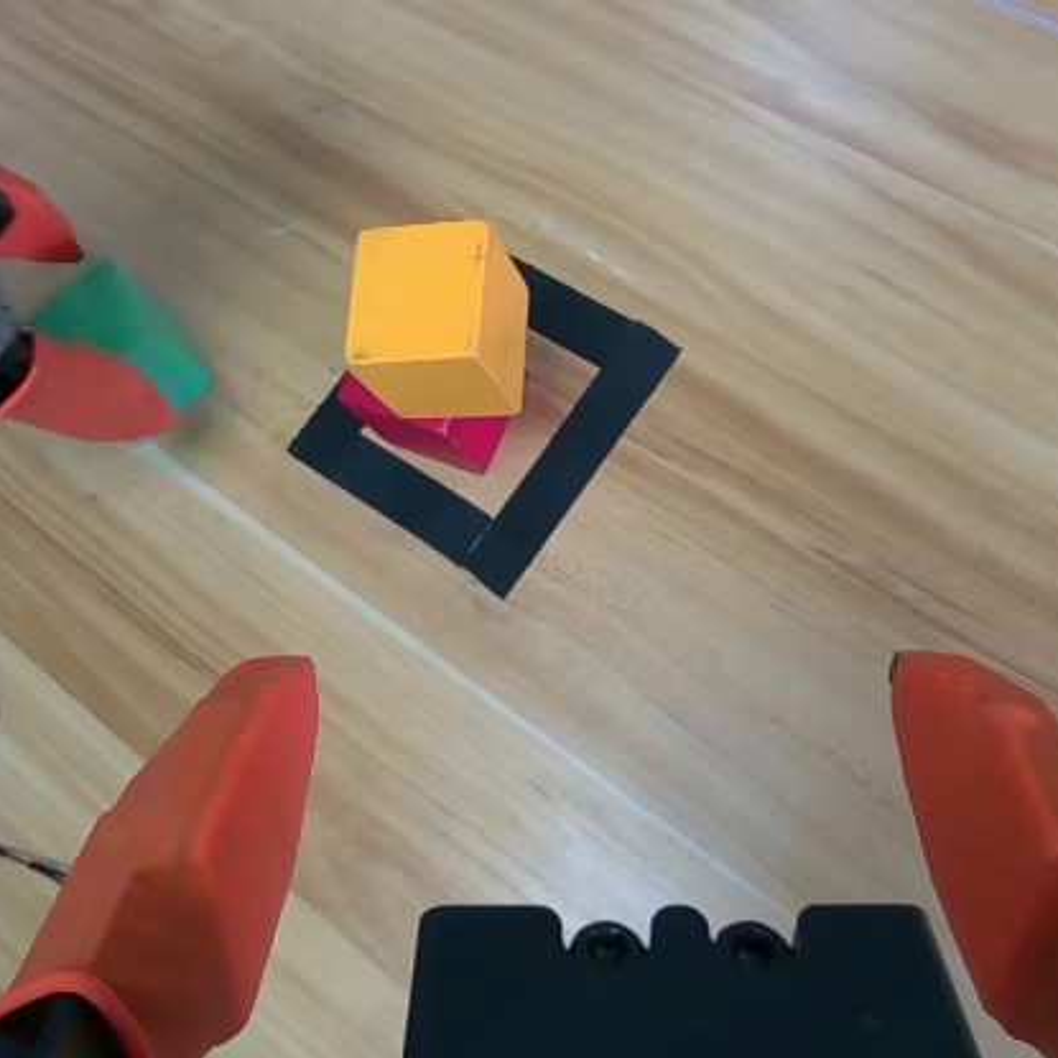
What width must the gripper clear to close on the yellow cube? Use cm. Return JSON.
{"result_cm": 5}
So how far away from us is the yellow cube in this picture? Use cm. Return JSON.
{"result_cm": 27}
